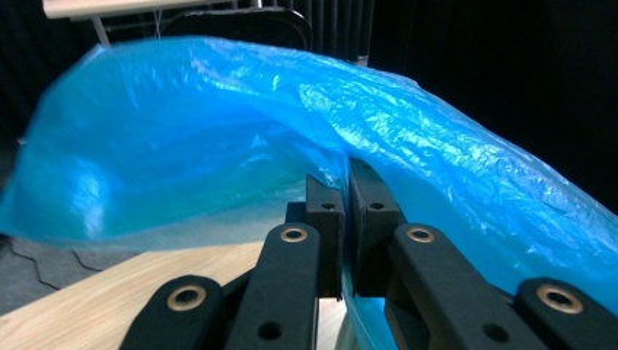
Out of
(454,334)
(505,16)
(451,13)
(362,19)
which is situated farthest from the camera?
(362,19)

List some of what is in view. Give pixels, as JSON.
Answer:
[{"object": "bag", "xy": [220, 146]}]

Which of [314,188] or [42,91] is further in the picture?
[42,91]

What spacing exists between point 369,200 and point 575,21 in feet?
4.304

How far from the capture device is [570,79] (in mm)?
1042

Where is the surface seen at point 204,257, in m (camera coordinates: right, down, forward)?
(-0.141, 0.111, 0.428)

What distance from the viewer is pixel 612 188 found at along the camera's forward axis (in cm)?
106.6

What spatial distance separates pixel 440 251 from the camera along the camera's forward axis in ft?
0.216

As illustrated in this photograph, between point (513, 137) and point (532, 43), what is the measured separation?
366 mm

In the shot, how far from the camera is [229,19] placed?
2.758 ft

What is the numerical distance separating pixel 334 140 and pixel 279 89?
3.0 cm

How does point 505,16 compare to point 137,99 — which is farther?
point 505,16

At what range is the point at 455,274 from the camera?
59 mm

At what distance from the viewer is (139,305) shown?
0.376 meters

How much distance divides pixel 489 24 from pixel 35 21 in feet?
6.510

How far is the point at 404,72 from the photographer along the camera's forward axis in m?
1.419

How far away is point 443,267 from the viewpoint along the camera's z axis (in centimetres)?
6.1

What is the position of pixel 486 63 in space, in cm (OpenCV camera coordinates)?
(71.0, -44.9, 126.2)
